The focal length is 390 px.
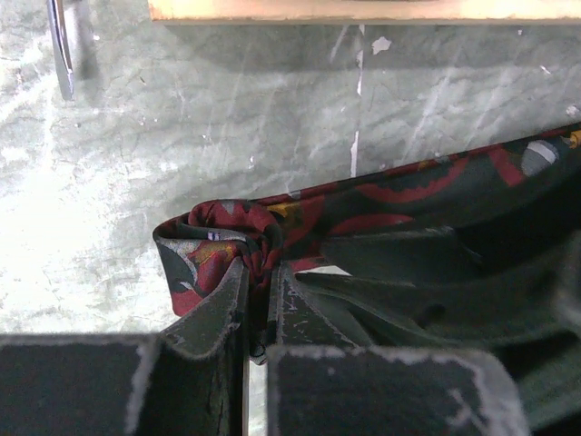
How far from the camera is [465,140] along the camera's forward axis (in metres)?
0.196

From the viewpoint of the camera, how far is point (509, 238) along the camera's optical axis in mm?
126

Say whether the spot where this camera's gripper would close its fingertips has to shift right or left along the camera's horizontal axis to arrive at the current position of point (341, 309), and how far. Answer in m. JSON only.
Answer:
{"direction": "right", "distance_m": 0.029}

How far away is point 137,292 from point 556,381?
16.9cm

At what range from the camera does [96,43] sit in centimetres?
14.5

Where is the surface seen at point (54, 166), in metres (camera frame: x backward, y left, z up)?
(-0.159, 0.097, 0.021)

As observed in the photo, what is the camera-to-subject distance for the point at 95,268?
0.180 meters

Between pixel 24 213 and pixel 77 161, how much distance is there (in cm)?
3.4

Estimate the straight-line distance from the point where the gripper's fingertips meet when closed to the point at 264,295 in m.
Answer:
0.043

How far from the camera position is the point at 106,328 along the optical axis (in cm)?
19.4

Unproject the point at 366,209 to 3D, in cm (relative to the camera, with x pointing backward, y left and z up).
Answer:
(-18.7, -3.6, 0.4)

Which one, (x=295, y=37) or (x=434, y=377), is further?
(x=295, y=37)

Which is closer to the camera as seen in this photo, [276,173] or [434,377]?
[434,377]

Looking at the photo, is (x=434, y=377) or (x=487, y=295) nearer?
(x=434, y=377)

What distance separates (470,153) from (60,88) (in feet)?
0.602

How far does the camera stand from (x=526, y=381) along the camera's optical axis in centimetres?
8.4

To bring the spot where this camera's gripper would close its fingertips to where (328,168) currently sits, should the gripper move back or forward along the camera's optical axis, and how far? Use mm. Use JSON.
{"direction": "forward", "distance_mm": 36}

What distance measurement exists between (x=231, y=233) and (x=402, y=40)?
110mm

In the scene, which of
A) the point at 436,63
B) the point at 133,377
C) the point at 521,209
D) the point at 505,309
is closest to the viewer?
the point at 133,377

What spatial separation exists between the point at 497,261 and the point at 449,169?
0.069 metres

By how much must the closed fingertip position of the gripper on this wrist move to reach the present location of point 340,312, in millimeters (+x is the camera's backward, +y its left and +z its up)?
(-1, -28, -18)

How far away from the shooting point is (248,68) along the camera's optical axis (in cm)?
16.0

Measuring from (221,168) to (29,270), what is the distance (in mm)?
99

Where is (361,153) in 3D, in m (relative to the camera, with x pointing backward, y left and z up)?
(-0.186, -0.034, 0.030)

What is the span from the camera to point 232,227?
168mm

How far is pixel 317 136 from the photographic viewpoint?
17.8 cm

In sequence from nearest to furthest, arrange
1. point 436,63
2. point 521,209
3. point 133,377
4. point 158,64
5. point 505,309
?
1. point 133,377
2. point 505,309
3. point 521,209
4. point 158,64
5. point 436,63
